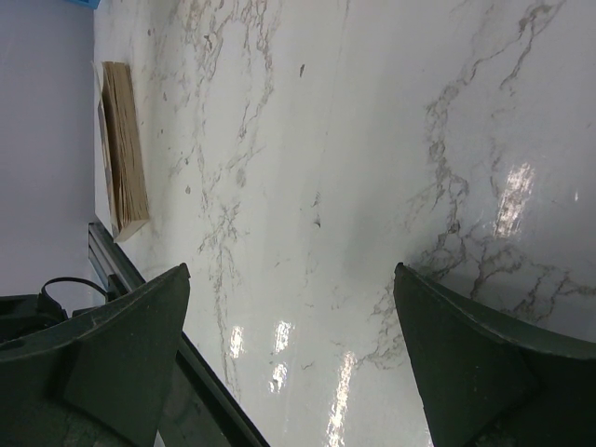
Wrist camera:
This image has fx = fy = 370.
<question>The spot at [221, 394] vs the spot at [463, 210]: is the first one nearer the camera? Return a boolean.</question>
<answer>False</answer>
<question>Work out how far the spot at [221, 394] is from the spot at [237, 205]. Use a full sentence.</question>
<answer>Measured point to point, the spot at [221, 394] and the spot at [237, 205] are 0.160 metres apart.</answer>
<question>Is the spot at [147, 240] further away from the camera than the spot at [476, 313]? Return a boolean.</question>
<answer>True</answer>
